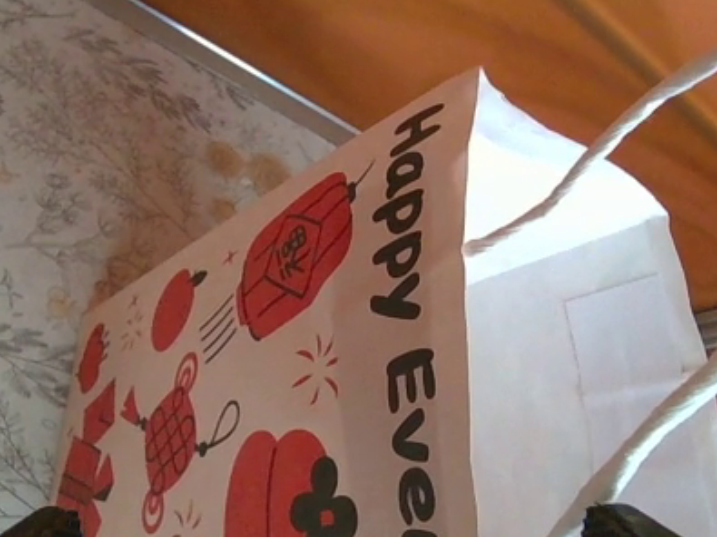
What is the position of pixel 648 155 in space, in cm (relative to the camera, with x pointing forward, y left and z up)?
(65.5, -26.1, 10.2)

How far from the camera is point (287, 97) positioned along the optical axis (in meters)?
0.560

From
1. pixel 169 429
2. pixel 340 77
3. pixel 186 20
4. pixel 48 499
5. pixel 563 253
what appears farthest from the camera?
pixel 340 77

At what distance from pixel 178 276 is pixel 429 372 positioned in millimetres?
163

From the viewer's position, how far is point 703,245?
78.5 centimetres

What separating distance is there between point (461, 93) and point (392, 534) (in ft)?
0.381

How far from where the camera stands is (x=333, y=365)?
19.5 centimetres

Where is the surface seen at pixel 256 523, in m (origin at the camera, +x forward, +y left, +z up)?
(0.203, 0.030, -0.074)

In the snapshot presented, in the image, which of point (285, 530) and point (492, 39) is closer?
point (285, 530)

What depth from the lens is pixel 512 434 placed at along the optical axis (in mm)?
305

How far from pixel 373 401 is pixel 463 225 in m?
0.049

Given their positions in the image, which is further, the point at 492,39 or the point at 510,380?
the point at 492,39

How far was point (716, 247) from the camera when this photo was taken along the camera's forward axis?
787 mm

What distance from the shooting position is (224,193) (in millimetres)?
471

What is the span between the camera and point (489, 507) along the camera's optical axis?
1.003ft

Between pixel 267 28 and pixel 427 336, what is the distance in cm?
41.9

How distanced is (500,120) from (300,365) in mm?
94

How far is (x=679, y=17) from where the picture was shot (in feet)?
1.705

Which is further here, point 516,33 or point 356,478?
point 516,33

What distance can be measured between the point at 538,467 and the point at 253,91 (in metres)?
0.354

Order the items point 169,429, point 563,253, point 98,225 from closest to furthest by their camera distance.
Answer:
point 169,429
point 563,253
point 98,225

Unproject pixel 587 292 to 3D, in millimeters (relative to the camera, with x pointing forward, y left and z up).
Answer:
(286, -90, -10)

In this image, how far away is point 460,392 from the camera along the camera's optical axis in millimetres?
156
